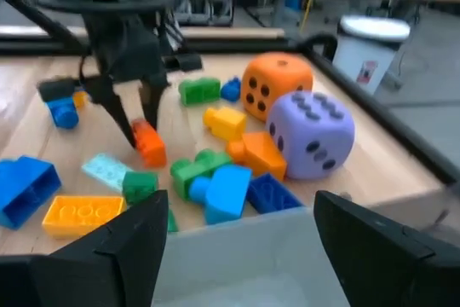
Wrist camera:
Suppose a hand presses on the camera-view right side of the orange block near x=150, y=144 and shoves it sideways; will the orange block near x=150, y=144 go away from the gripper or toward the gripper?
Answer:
away from the gripper
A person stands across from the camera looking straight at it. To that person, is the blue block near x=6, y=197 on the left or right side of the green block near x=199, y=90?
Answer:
right
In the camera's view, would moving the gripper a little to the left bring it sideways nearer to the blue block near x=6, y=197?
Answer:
yes
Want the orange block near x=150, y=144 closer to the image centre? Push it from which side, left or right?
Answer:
left
